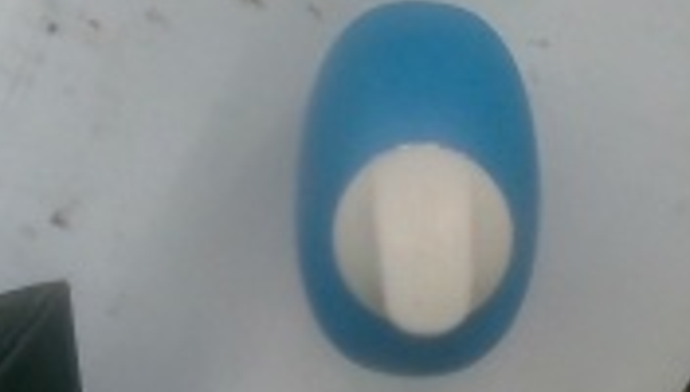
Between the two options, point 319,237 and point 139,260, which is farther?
point 139,260

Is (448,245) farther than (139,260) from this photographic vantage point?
No

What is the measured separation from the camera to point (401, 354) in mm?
172

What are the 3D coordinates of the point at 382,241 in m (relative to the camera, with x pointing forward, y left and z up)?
(0.148, -0.006, -0.008)

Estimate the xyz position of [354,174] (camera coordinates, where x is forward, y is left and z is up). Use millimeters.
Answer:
(159, -2, 4)

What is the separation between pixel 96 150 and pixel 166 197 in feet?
0.111

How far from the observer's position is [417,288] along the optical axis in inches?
5.72

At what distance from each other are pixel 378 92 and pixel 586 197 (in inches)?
7.41

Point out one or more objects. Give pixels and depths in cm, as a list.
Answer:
- bottle (417, 194): 15.0 cm

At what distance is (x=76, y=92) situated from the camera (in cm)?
34.5

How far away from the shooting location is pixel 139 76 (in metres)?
0.344

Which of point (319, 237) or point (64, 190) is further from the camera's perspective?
point (64, 190)

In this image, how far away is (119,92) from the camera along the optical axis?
345 mm

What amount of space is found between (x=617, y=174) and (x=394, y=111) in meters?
0.197

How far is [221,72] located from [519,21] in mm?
119

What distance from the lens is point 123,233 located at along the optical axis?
0.348 meters

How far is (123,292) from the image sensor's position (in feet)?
1.144

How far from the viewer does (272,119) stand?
1.126 ft
